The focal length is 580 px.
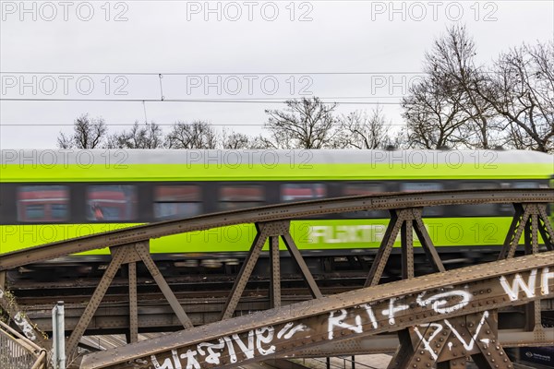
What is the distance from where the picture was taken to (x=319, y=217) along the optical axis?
14758 millimetres

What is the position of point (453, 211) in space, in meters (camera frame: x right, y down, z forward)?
(4.71, 0.73, 15.36)

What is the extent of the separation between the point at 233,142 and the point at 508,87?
31.9 m

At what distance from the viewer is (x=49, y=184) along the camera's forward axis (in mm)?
13914

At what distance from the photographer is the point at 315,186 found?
48.2 feet

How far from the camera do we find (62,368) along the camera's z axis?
4.74 metres

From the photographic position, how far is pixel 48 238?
13.8 m

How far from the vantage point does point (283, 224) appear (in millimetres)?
10227

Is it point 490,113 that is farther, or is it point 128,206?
point 490,113

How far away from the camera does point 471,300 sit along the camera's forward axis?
4980 mm

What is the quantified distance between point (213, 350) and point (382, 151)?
430 inches

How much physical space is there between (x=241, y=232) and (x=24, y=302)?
530 cm

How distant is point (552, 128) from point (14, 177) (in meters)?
25.9

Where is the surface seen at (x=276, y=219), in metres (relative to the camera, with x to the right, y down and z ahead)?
(-0.01, 0.60, 10.02)

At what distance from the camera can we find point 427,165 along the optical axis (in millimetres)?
15242

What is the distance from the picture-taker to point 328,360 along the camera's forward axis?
19.5 metres

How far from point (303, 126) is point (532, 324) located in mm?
35822

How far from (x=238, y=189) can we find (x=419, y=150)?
505 cm

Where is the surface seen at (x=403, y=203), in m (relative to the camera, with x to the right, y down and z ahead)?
(2.27, 0.34, 10.39)

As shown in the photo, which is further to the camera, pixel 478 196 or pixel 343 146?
pixel 343 146

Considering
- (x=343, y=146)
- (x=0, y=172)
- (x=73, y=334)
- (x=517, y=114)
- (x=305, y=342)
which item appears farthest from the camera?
(x=343, y=146)

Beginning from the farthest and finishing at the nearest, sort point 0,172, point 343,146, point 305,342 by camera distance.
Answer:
1. point 343,146
2. point 0,172
3. point 305,342
